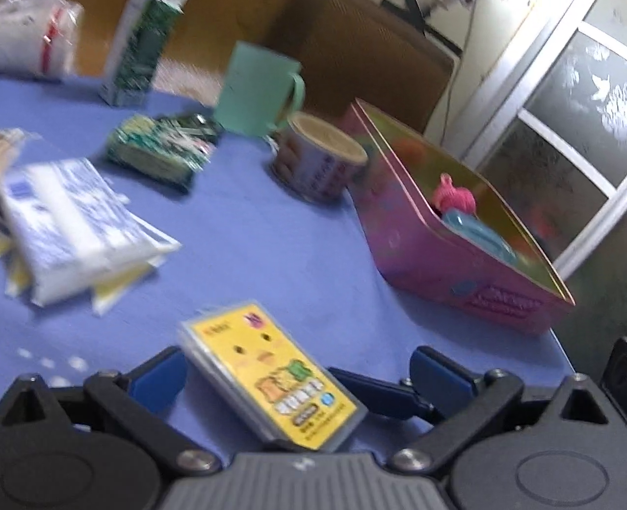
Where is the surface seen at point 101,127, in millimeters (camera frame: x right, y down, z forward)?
(-184, -113, 266)

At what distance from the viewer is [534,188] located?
648 mm

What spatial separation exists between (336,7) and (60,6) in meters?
0.366

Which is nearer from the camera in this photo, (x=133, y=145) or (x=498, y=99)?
(x=133, y=145)

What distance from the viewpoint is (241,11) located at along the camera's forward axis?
41.6 cm

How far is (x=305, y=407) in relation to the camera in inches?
5.86

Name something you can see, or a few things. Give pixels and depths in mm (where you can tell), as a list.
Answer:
- window [609, 89]
- tissue pack [69, 227]: 157 mm

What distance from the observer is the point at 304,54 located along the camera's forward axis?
471 mm

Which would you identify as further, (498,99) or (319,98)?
(498,99)

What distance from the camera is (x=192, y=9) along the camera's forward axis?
385 millimetres

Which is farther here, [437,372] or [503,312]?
[503,312]

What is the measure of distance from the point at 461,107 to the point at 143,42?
2.205ft

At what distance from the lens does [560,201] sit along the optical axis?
599mm

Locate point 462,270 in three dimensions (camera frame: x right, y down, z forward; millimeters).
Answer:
(130, 13, 302)

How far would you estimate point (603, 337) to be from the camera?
1.581 feet

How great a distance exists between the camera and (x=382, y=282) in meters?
0.297

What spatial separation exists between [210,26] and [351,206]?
1.052 feet

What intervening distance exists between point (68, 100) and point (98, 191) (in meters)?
0.179
